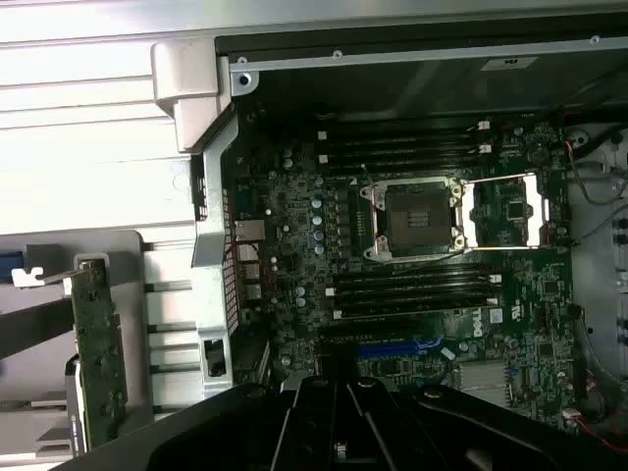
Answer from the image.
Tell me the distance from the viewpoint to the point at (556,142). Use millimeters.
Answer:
354
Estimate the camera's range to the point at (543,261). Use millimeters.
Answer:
358
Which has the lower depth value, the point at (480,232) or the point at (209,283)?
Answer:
point at (209,283)
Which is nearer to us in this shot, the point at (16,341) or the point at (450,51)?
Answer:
point at (450,51)
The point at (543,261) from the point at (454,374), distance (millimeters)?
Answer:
134
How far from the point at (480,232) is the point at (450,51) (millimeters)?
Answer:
188
